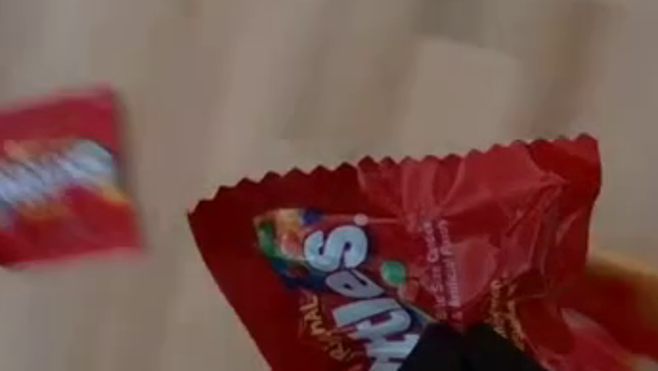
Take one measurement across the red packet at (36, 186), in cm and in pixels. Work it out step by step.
Physical size ≈ 6.4 cm
Opposite edges: (23, 106), (49, 260)
Size in pixels = √((49 − 23)² + (260 − 106)²) = 156 px
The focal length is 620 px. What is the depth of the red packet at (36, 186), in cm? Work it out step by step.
Distance = focal length × physical size ÷ size in pixels = 620 × 6.4 ÷ 156 = 25.4 cm
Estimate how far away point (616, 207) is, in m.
0.22
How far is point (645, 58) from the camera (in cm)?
21.6
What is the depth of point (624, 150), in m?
0.22
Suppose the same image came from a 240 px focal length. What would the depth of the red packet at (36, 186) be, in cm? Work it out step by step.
Distance = focal length × physical size ÷ size in pixels = 240 × 6.4 ÷ 156 = 9.8 cm
